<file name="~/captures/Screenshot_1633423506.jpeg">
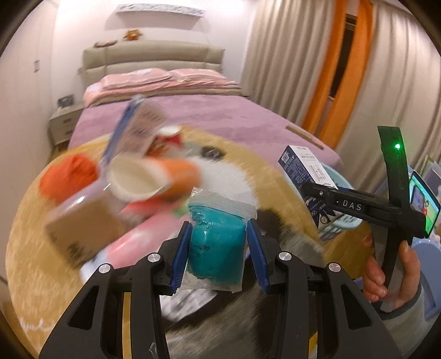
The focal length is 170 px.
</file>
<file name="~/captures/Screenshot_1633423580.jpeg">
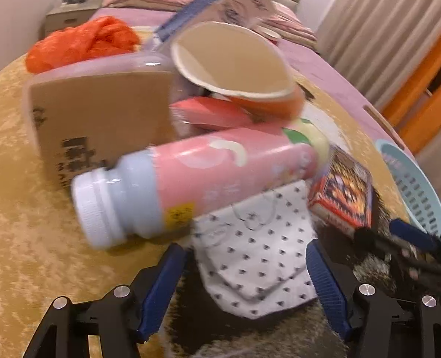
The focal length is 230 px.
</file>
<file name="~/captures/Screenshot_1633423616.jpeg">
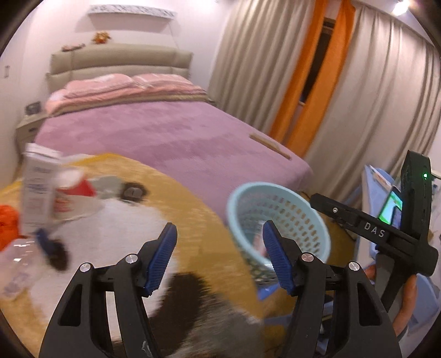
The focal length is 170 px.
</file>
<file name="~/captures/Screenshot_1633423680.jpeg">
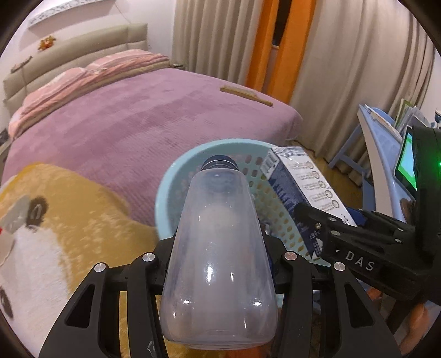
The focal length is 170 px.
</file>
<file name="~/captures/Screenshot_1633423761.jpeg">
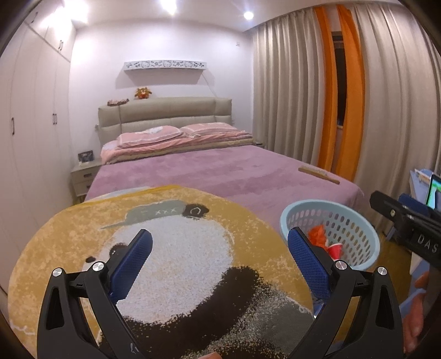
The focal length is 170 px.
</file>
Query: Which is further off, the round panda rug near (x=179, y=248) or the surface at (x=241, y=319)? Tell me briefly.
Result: Farther: the round panda rug near (x=179, y=248)
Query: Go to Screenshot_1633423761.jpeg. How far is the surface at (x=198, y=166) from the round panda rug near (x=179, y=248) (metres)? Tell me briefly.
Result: 1.003 meters or so.
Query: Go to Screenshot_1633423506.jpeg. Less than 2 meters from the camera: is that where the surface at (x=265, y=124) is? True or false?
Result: True.
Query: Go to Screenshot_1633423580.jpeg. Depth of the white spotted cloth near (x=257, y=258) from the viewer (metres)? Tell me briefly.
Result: 0.131 meters from the camera.
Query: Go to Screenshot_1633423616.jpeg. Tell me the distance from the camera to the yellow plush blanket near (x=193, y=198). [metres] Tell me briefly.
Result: Close to 0.299 meters.
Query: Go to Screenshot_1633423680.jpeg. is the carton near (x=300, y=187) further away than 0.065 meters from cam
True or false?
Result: True.
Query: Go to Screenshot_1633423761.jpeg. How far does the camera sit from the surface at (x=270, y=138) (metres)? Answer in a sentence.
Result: That's 2.434 meters.
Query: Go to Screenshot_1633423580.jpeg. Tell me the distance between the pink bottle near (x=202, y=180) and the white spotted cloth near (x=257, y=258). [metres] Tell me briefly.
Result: 0.060 meters
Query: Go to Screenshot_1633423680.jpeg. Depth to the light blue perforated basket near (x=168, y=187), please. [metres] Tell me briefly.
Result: Maybe 0.203 meters.
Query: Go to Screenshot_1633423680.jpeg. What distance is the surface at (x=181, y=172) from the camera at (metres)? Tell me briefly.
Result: Estimated at 0.231 meters.
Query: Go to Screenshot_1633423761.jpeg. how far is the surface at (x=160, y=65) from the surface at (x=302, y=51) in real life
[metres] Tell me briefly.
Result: Around 1.885 meters, point to point.
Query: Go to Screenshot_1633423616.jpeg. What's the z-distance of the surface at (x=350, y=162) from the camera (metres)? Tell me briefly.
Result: Approximately 1.311 meters.
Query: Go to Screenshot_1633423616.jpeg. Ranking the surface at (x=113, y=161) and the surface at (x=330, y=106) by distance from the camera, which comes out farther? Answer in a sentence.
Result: It would be the surface at (x=330, y=106).
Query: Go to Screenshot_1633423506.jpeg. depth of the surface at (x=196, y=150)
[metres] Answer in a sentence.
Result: The surface at (x=196, y=150) sits about 0.352 meters away.
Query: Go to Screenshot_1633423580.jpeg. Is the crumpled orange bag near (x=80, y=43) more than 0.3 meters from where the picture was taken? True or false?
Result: False.
